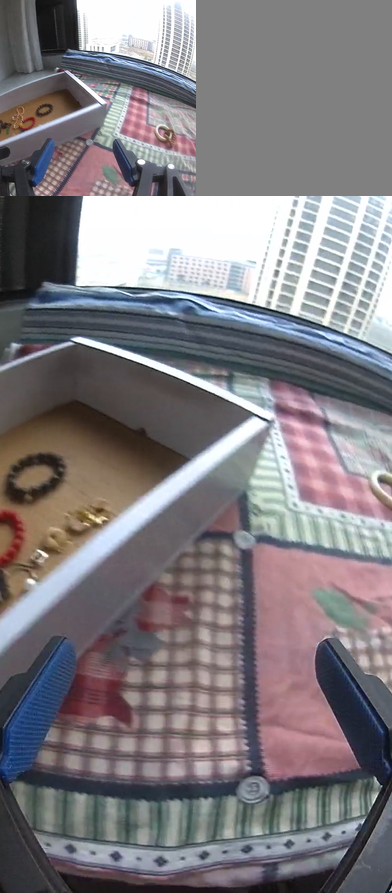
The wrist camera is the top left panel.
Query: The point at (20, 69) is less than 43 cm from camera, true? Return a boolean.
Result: False
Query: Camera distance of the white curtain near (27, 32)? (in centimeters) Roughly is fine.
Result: 64 cm.
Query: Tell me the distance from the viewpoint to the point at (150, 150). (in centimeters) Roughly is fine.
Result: 31 cm.
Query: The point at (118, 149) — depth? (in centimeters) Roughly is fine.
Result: 10 cm.
